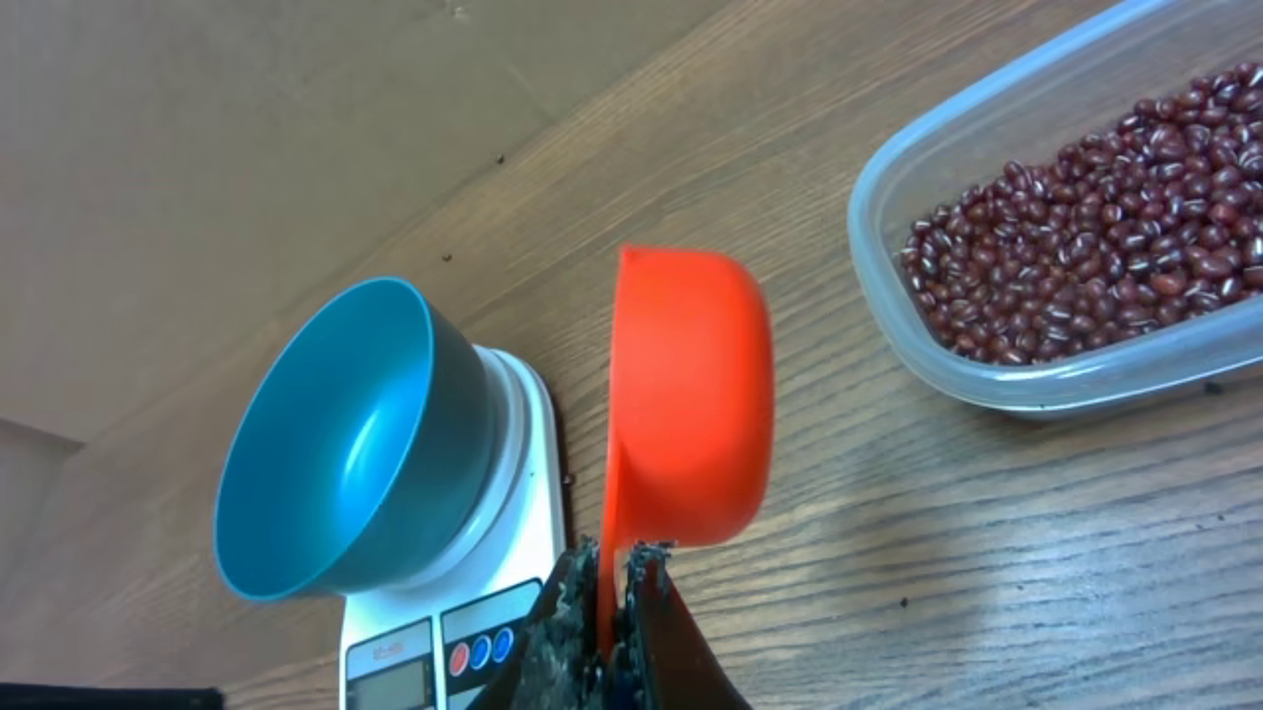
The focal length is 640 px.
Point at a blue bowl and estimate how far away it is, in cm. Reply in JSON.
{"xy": [362, 444], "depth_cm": 39.1}
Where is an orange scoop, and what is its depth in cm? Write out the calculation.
Pixel: (691, 357)
Edge pixels: (609, 451), (769, 460)
Size in the image = √((769 − 609)² + (460 − 451)²) = 160 px
True size ≈ 2.5 cm
Distance = focal length × true size ÷ size in the image = 640 × 2.5 ÷ 160 = 10.0 cm
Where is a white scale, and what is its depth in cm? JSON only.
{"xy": [431, 630], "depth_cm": 32.3}
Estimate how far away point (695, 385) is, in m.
0.095
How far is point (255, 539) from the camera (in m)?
0.333
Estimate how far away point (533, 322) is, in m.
0.423
